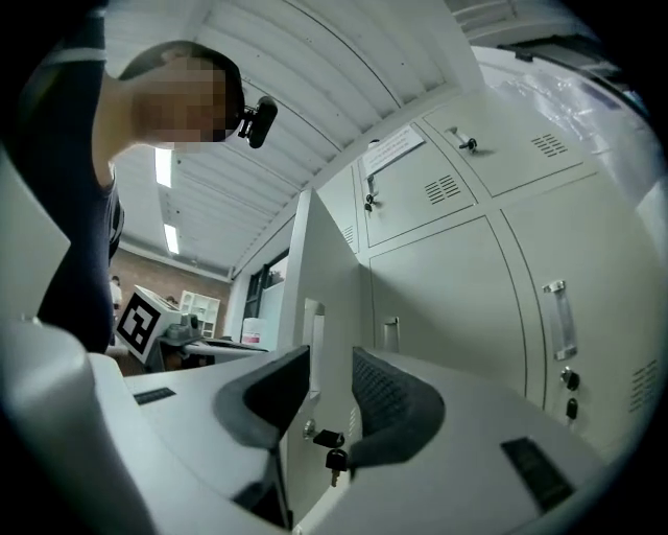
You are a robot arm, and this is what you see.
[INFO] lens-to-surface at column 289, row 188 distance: 1.90 m
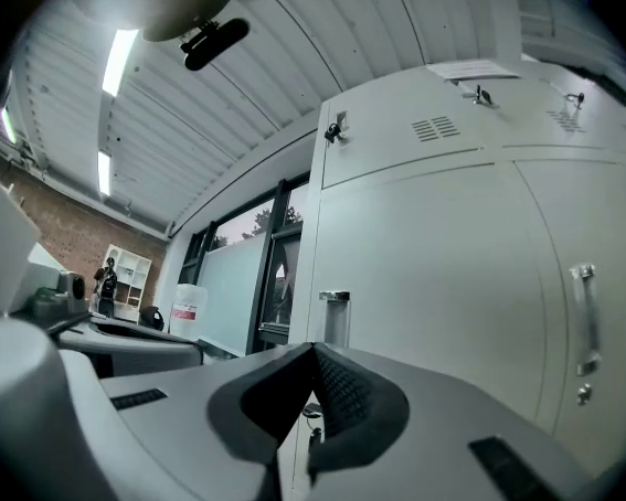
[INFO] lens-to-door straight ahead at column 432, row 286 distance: 0.14 m
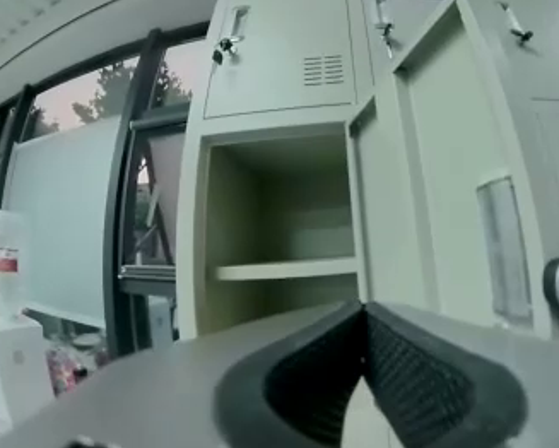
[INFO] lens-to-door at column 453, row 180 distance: 0.16 m
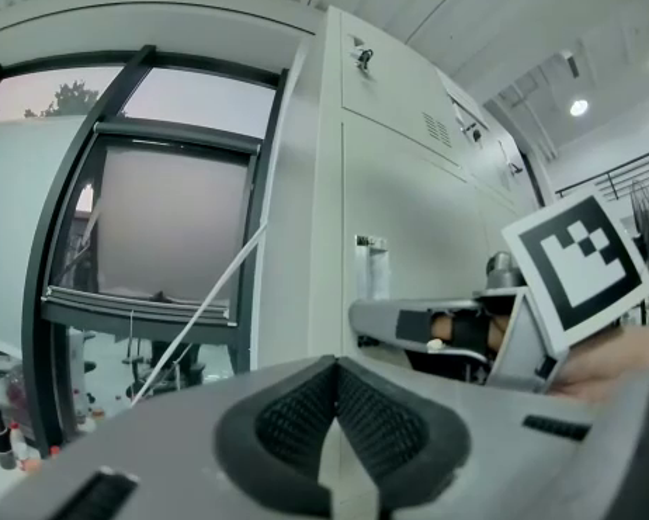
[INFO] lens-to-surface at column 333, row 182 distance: 0.21 m
